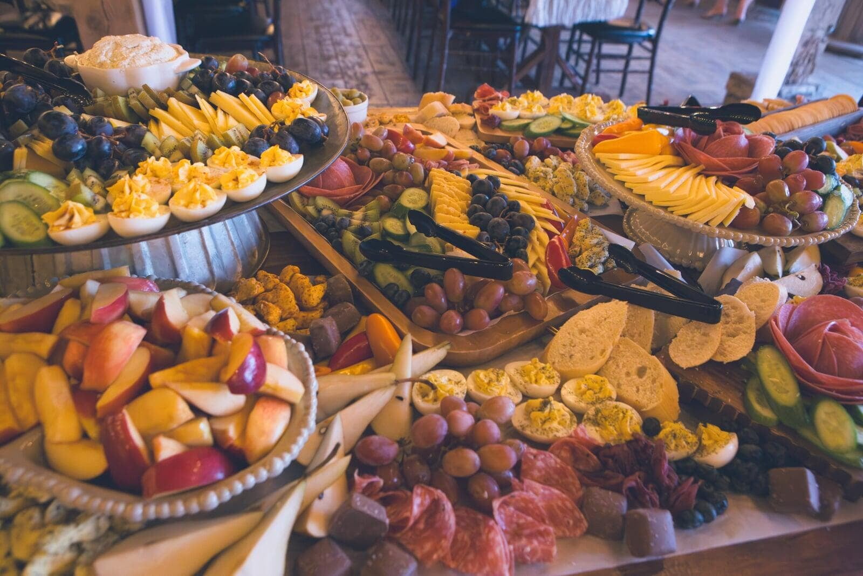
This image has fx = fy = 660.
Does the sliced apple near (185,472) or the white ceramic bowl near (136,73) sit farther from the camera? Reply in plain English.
The more distant is the white ceramic bowl.
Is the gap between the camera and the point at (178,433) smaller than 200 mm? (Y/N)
N
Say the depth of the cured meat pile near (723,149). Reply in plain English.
That's 823 mm.
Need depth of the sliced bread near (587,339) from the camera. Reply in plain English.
It's roughly 671 mm from the lens.
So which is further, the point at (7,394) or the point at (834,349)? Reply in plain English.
The point at (834,349).
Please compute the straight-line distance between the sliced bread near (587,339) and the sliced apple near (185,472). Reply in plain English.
I'd say 400 mm.
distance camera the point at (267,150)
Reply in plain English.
I'd estimate 692 mm.
